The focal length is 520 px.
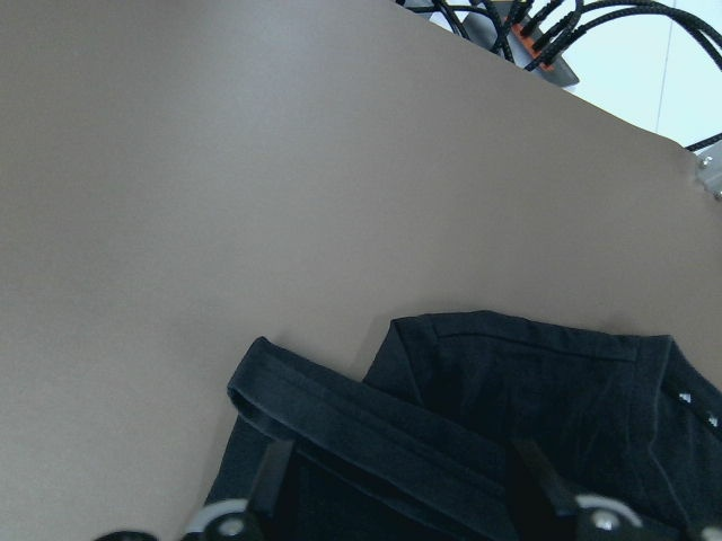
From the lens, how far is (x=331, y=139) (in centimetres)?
30.2

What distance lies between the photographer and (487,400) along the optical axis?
0.897 ft

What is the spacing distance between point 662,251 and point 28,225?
0.367 metres

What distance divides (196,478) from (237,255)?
4.16 inches

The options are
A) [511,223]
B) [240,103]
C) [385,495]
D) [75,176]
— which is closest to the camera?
[385,495]

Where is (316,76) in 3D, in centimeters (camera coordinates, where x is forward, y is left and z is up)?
(31.1, 2.7, 11.7)

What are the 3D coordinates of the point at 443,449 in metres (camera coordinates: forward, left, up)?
(0.249, -0.039, -0.084)

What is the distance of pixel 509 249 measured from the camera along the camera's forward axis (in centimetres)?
31.3

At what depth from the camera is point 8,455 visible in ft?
0.678

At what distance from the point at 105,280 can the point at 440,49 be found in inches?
9.66

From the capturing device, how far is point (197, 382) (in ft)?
0.781

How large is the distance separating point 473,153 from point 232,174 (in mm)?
147

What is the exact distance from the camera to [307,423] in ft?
0.761

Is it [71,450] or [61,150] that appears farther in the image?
[61,150]

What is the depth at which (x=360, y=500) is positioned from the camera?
0.777 ft

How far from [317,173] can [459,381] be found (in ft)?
0.449

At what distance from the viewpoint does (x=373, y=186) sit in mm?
300

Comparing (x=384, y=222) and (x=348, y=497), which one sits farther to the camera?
(x=384, y=222)

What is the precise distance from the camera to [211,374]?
0.241 meters

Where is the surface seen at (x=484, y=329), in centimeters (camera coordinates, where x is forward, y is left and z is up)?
(28.8, -6.7, -3.1)

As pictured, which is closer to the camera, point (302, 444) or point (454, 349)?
point (302, 444)

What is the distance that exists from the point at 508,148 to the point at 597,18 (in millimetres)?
152

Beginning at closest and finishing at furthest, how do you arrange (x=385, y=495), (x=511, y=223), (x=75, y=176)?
1. (x=385, y=495)
2. (x=75, y=176)
3. (x=511, y=223)
